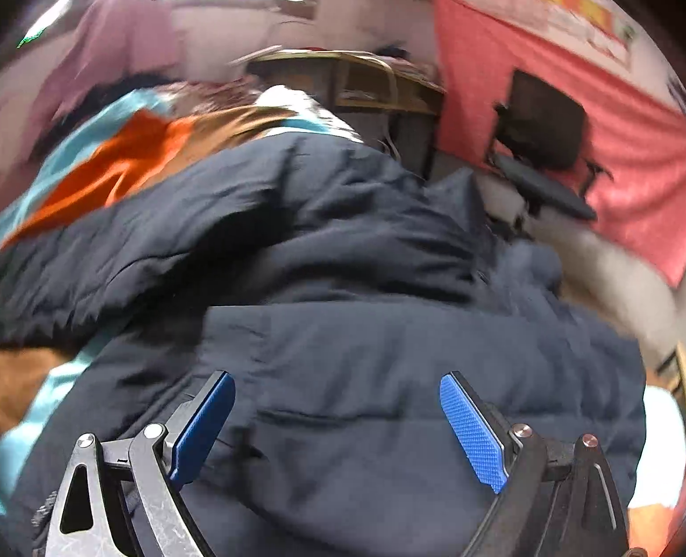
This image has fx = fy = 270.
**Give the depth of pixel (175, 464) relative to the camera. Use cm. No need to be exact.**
I'd say 5 centimetres.

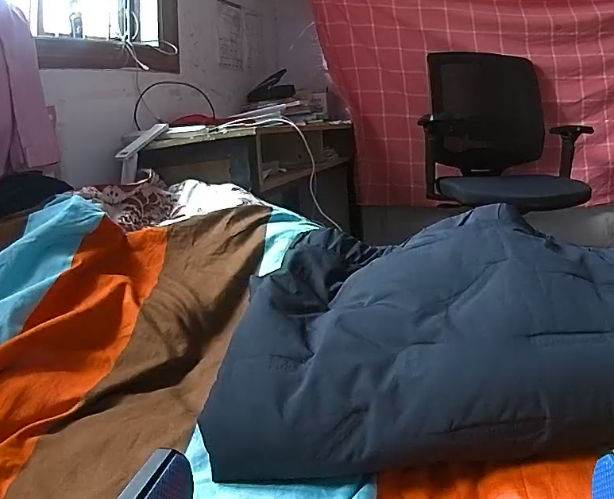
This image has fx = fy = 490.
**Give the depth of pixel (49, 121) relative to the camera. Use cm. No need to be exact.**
I'd say 89 centimetres.

